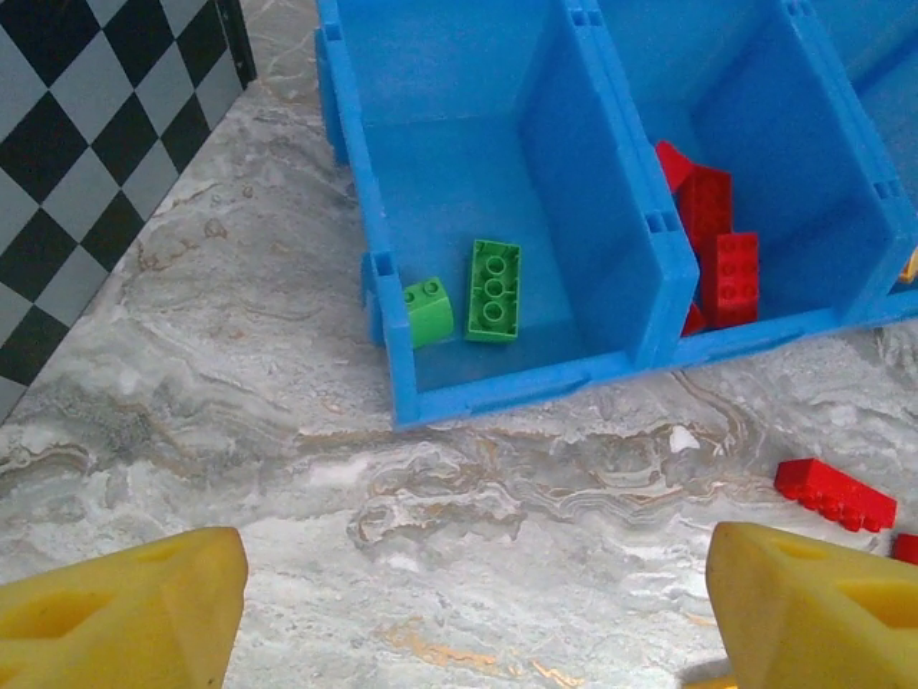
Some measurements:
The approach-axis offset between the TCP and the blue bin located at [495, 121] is 15 in.
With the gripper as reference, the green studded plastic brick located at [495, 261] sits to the right.
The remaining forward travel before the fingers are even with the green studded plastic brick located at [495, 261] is 11 in.
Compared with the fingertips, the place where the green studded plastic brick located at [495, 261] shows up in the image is higher.
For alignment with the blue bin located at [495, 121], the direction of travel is right.
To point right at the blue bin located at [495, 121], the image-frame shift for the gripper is up.
